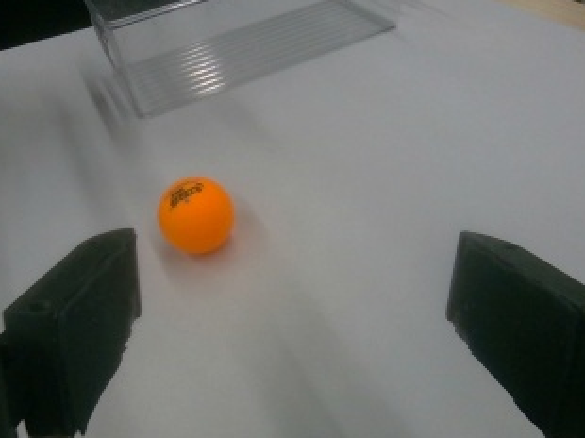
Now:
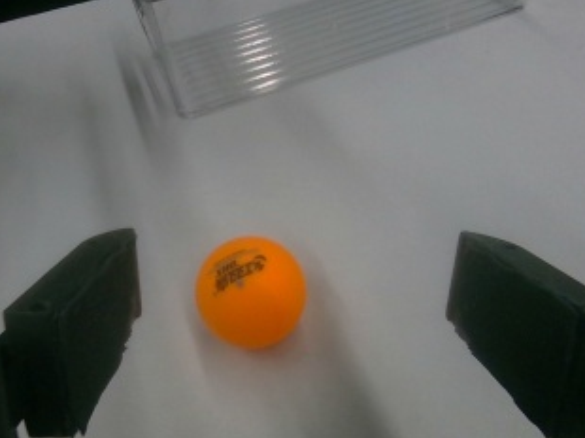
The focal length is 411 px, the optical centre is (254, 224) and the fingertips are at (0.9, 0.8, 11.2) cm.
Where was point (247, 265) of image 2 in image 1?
[191, 189]
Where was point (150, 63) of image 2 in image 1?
[111, 80]
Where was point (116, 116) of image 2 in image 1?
[87, 121]
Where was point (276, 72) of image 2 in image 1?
[212, 81]
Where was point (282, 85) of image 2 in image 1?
[218, 90]
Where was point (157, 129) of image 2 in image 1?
[121, 128]
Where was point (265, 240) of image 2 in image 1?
[207, 180]
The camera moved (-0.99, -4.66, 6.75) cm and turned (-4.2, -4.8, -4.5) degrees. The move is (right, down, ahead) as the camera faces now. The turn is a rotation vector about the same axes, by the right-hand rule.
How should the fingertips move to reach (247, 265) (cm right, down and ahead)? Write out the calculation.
Same point in image 1: (191, 189)
Lens distortion: small
Without the rotation = (191, 189) rotated by (4.2, 4.8, 4.5) degrees = (230, 155)
Shift in y = 155 - 265 = -110 px
Pixels from centre = 155 - 224 = -69 px
Depth = (focal length × move down - pixels from centre × move ahead) / shift = (411 × (-4.66) - (-69) × 6.75) / (-110) = (-1915.26 - (-465.75)) / (-110) = -1449.51 / (-110) = 13.2 cm
Right of the camera = (x - centre x) × depth / focal length = (247 - 254) × 13.2 / 411 = -0.2 cm
Down from the camera = (y - centre y) × depth / focal length = (265 - 224) × 13.2 / 411 = 1.3 cm
From the fingertips = (right, down, depth) - fingertips = (-0.2, 1.3, 13.2) - (0.9, 0.8, 11.2) = (-1.1, 0.5, 2.0) cm
Between the fingers? no
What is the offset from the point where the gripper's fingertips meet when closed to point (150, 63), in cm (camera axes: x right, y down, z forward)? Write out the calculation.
Same point in image 1: (111, 80)
Lens distortion: small
Without the rotation = (111, 80) rotated by (4.2, 4.8, 4.5) degrees = (158, 40)
Shift in y = 40 - 63 = -23 px
Pixels from centre = 40 - 224 = -184 px
Depth = (focal length × move down - pixels from centre × move ahead) / shift = (411 × (-4.66) - (-184) × 6.75) / (-23) = (-1915.26 - (-1242)) / (-23) = -673.26 / (-23) = 29.3 cm
Right of the camera ≈ -7.5 cm
Down from the camera ≈ -11.6 cm
From the fingertips = (right, down, depth) - fingertips = (-7.5, -11.6, 29.3) - (0.9, 0.8, 11.2) = (-8.4, -12.4, 18.1) cm
Between the fingers? no
